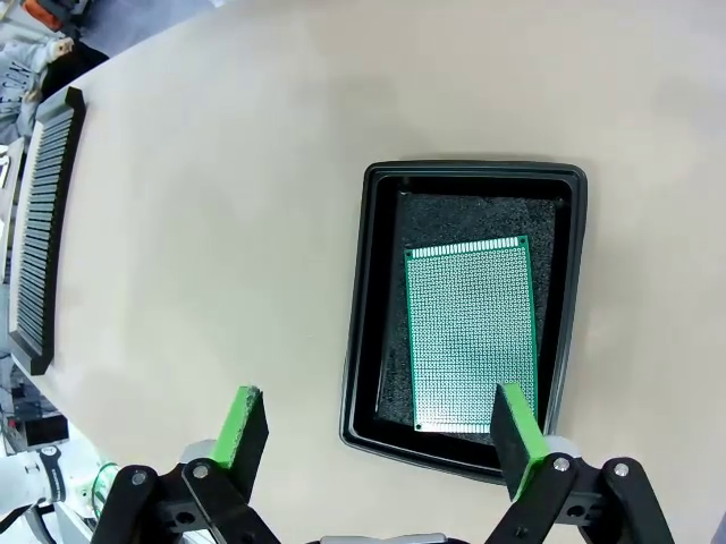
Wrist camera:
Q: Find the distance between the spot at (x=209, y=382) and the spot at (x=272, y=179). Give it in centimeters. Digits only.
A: 20
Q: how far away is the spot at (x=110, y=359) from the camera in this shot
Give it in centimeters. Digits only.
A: 44
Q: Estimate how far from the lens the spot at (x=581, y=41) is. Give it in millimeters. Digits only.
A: 221
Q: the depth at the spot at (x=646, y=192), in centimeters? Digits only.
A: 21
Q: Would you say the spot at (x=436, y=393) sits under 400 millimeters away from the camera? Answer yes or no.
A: yes
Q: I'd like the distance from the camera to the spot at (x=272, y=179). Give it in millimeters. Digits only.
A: 331
